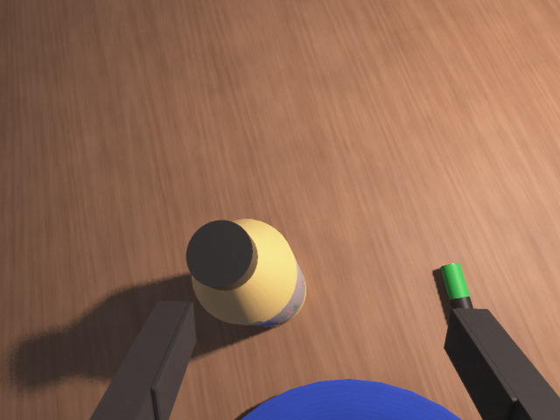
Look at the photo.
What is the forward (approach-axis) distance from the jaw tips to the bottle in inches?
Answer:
Approx. 1.9 in.
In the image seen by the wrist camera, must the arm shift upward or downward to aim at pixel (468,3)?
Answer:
Move up in the image.
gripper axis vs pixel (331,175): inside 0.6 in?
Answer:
No.
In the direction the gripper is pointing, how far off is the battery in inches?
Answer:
About 6.0 in.
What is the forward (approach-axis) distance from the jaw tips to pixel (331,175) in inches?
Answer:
Roughly 9.0 in.
